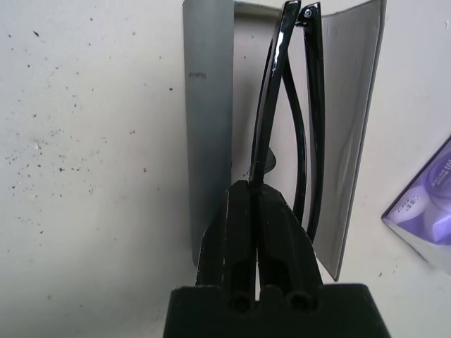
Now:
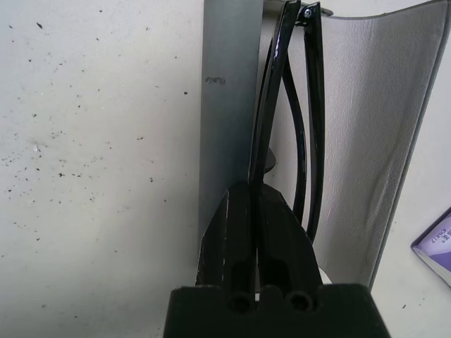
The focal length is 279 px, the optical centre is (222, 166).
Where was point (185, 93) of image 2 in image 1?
[170, 89]
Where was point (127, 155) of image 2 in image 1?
[121, 148]
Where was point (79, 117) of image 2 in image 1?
[75, 116]
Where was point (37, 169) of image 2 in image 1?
[39, 165]
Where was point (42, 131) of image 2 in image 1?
[42, 130]
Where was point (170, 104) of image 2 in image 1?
[158, 99]
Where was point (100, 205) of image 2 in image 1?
[98, 197]
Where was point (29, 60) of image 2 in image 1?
[28, 66]
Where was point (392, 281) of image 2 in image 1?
[368, 251]
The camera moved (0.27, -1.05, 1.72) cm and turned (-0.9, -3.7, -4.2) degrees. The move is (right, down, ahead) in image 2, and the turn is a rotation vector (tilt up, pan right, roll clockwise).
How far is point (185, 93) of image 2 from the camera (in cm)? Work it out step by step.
Match in image 1: (170, 89)
Lens distortion: small
Without the rotation = (170, 89) rotated by (0.9, 3.7, 4.2) degrees = (194, 82)
Shift in y = 82 - 93 = -11 px
Pixels from centre = 82 - 166 = -84 px
Depth = (focal length * move down - pixels from centre * move ahead) / shift = (279 * (-1.05) - (-84) * 1.72) / (-11) = (-292.95 - (-144.48)) / (-11) = -148.47 / (-11) = 13.5 cm
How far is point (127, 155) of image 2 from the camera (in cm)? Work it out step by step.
Match in image 1: (121, 148)
Lens distortion: small
Without the rotation = (121, 148) rotated by (0.9, 3.7, 4.2) degrees = (143, 137)
Shift in y = 137 - 155 = -18 px
Pixels from centre = 137 - 166 = -29 px
Depth = (focal length * move down - pixels from centre * move ahead) / shift = (279 * (-1.05) - (-29) * 1.72) / (-18) = (-292.95 - (-49.88)) / (-18) = -243.07 / (-18) = 13.5 cm
